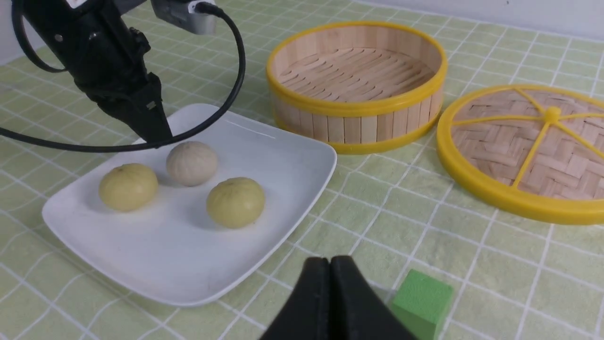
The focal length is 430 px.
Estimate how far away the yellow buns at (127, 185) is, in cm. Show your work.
True size ≈ 4.5 cm
Edge pixels: (120, 166), (136, 209)
Apparent size = √((136 − 120)² + (209 − 166)²) = 46 px
Distance from the camera = focal length × true size / apparent size = 430 × 4.5 / 46 = 42.1 cm
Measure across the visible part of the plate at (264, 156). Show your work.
True size ≈ 24.6 cm
Edge pixels: (98, 270), (305, 137)
Apparent size = √((305 − 98)² + (270 − 137)²) = 246 px
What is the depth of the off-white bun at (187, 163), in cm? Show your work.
True size ≈ 5.2 cm
Edge pixels: (166, 163), (218, 163)
Apparent size = 218 − 166 = 52 px
Distance from the camera = focal length × true size / apparent size = 430 × 5.2 / 52 = 43.0 cm
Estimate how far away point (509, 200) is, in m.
0.41
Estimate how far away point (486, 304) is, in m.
0.35
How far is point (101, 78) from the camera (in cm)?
34.2
